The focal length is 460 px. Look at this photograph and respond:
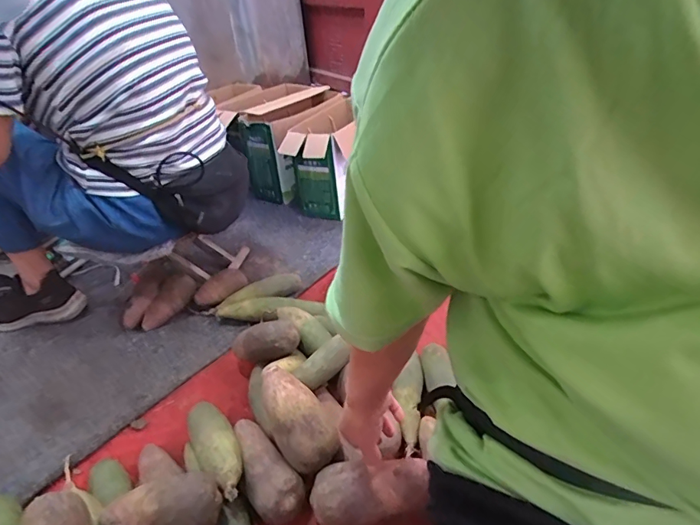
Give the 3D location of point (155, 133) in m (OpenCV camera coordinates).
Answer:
(-0.349, -0.232, 0.826)

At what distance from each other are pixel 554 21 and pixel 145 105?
2.612 ft

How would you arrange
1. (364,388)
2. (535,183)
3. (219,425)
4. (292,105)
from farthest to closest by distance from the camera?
(292,105), (219,425), (364,388), (535,183)

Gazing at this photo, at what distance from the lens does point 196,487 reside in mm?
558

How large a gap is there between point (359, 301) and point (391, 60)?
15.3cm

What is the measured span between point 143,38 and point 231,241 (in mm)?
639

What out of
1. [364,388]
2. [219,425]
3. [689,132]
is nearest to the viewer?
[689,132]

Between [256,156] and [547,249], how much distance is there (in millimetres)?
1394

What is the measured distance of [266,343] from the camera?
31.14 inches

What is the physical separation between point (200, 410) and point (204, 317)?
14.22 inches

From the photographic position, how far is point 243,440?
0.68m

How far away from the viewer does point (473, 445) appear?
0.32 metres

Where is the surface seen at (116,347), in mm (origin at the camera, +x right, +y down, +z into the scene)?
(-508, 186, 1000)

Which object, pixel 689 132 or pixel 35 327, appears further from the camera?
pixel 35 327

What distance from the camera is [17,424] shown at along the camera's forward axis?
83.1cm

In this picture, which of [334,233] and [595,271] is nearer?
[595,271]

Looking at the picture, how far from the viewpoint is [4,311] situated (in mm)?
1070

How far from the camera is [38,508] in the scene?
0.49 meters

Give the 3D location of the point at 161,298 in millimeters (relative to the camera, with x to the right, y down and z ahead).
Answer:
(-422, 80, 1031)

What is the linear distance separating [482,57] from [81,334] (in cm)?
112.1

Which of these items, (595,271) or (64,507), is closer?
(595,271)

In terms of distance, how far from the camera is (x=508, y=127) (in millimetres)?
173

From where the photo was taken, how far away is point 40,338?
3.345ft
